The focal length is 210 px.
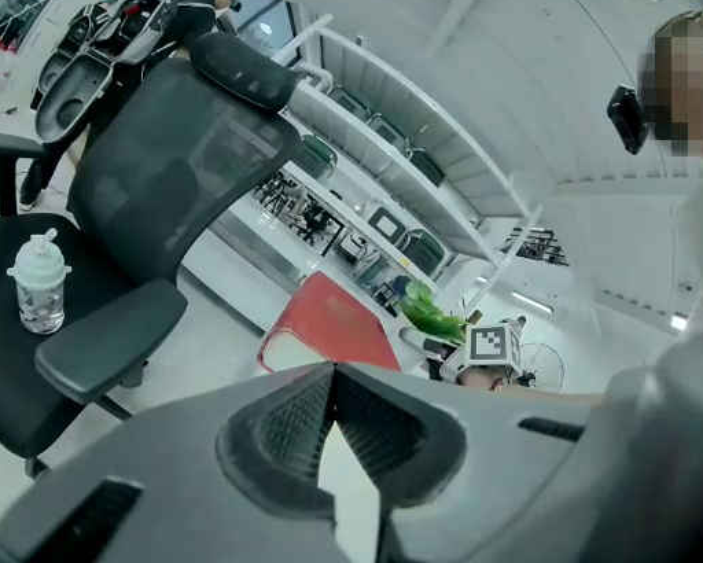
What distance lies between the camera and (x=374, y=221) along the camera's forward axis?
1.200 meters

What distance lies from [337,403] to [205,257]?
1502 mm

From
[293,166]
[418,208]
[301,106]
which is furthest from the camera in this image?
[418,208]

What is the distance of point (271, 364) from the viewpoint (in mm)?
175

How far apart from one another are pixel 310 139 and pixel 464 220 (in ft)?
3.417

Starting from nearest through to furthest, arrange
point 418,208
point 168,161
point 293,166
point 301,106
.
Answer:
point 168,161
point 293,166
point 301,106
point 418,208

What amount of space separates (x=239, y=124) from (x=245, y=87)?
0.106 m

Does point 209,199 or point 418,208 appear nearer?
point 209,199

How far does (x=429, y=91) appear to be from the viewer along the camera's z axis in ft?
5.184

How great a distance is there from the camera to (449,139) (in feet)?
3.624

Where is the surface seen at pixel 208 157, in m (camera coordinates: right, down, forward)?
(-0.312, -0.271, 0.341)

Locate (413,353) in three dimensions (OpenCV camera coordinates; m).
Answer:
(0.113, 0.130, 0.363)

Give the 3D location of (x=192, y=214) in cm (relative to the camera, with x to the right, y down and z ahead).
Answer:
(-33.4, -13.7, 34.8)

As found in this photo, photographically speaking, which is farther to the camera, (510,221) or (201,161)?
(510,221)

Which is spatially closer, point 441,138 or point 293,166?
point 293,166

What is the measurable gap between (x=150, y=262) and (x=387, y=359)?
0.509 meters

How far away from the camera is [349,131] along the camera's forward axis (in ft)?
3.355

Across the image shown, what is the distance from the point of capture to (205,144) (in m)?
0.334

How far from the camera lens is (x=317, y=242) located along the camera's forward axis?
12.522 feet

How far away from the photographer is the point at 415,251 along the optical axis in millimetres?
1275

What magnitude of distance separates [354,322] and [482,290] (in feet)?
4.146

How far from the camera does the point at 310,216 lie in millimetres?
3594

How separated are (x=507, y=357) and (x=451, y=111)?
248.2 cm
